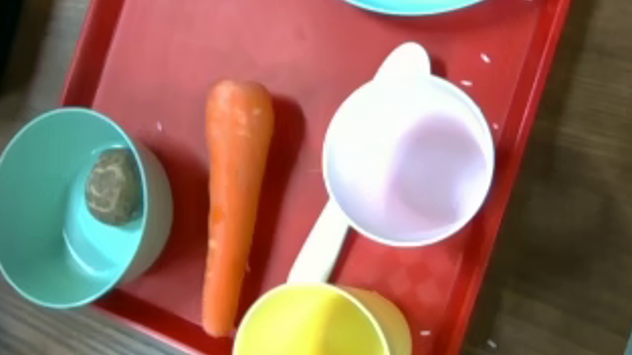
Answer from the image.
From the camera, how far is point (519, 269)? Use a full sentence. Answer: The distance from the camera to point (519, 269) is 34.3 cm.
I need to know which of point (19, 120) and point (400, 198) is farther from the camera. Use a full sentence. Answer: When point (19, 120) and point (400, 198) are compared by camera distance, the farther is point (19, 120).
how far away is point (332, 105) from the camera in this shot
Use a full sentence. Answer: The distance between the lens and point (332, 105) is 39.0 cm.
